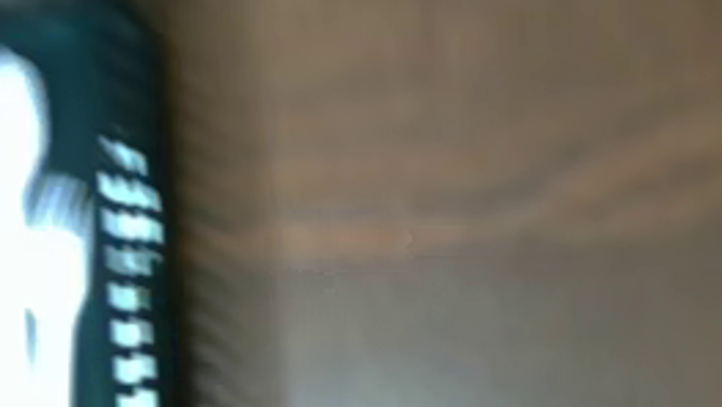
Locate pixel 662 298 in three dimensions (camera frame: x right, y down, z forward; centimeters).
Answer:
(11.3, 3.5, 32.6)

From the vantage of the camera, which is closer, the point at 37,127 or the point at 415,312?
the point at 415,312

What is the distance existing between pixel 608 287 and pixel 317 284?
11.2 centimetres

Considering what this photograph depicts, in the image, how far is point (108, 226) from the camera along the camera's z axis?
346mm

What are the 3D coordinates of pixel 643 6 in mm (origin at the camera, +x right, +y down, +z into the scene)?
(109, -76, 333)

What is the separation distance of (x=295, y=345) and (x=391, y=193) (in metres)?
0.070

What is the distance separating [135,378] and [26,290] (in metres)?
0.060

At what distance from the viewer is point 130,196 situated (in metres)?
0.344

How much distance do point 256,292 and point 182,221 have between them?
42 mm

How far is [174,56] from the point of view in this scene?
0.369 metres

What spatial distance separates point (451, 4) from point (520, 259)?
0.104m

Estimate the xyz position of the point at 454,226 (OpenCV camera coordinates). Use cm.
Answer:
(3.7, 0.9, 34.3)

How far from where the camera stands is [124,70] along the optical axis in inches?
12.91

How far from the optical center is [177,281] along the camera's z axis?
361mm

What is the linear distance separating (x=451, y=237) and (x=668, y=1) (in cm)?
12.3

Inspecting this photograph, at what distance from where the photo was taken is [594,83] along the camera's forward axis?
33.5 cm

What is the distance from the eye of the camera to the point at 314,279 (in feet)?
1.158

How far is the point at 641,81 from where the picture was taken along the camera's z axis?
1.089 ft

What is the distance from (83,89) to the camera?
0.371 m
